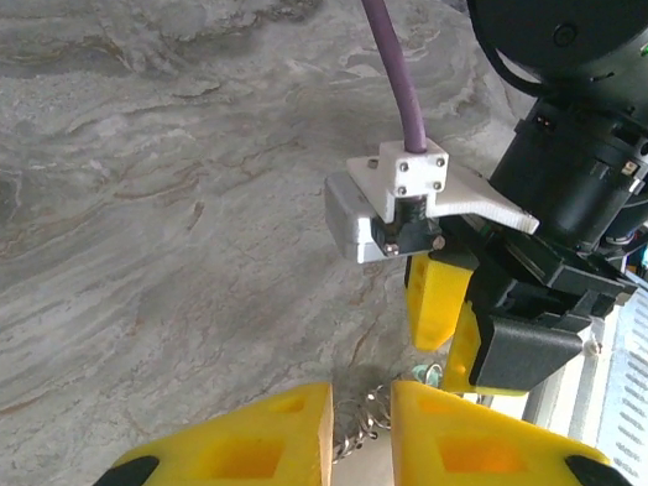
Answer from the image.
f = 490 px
Depth of the surface at 433,99 from the viewer, in cm?
=> ~46.2 centimetres
How far does the surface at 11,433 lie from the point of view of this shot, in cm?
=> ~22.2 centimetres
At what distance from the camera does the surface at 353,276 appear, in cm?
=> ~31.8 centimetres
